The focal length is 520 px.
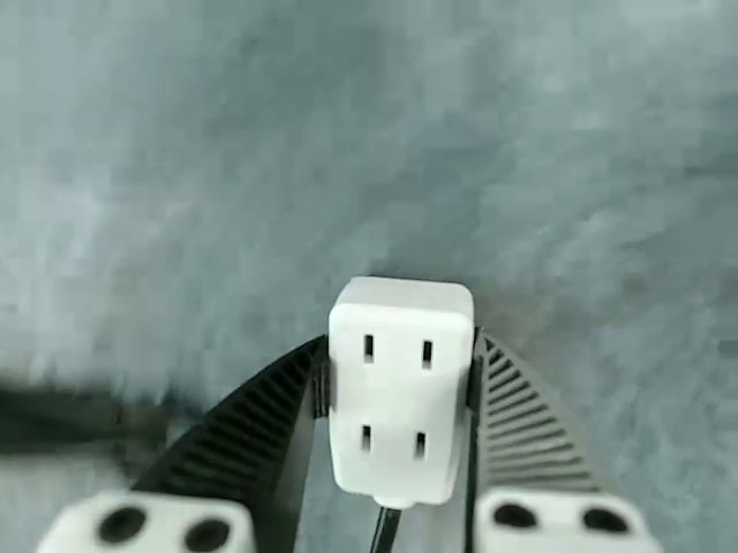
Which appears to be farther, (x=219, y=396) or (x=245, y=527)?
(x=219, y=396)

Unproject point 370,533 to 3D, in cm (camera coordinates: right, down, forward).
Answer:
(0.1, 7.4, 15.2)

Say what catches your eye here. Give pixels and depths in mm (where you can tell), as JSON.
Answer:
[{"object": "white outlet socket", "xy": [399, 386], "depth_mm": 114}, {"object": "black cord", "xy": [385, 528]}]

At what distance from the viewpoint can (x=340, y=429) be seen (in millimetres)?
121

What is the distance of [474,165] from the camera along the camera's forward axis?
11.0 cm

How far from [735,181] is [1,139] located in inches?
6.24

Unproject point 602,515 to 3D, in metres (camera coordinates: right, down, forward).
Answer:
(0.033, 0.034, 0.074)

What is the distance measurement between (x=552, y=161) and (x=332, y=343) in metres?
0.060

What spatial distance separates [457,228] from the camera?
0.115 metres

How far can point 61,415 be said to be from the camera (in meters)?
0.137

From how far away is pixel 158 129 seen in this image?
4.46 inches

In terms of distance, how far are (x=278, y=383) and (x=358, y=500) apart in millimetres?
59

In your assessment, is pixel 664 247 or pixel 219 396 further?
pixel 219 396

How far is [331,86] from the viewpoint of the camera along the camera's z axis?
0.107 metres

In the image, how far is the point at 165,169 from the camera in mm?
117

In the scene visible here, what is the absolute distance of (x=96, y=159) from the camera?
11.7 cm

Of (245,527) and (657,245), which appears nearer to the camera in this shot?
(245,527)

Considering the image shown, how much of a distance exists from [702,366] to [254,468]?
10.4cm
